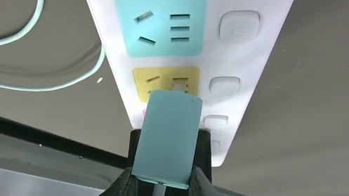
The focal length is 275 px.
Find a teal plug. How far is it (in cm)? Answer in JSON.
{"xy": [166, 138], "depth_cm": 12.8}
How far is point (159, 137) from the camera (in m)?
0.13
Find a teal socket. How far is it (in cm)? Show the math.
Position in the image: (160, 25)
Edge pixels: (121, 26), (203, 24)
Apparent size = sqrt((203 - 121)^2 + (26 - 24)^2) = 82 px
True size ≈ 3.4 cm
Distance = focal length * true size / apparent size = 275 * 3.4 / 82 = 11.4 cm
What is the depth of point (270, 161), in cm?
35.1
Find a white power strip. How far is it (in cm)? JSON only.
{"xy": [249, 72], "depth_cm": 13.8}
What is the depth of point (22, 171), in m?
0.40
